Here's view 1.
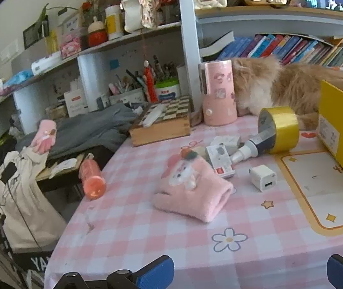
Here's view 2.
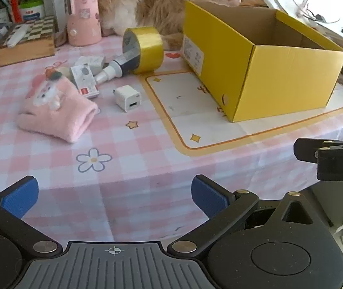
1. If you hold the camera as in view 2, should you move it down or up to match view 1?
up
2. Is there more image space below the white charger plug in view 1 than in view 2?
no
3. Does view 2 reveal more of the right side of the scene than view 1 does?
yes
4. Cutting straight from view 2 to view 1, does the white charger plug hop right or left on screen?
right
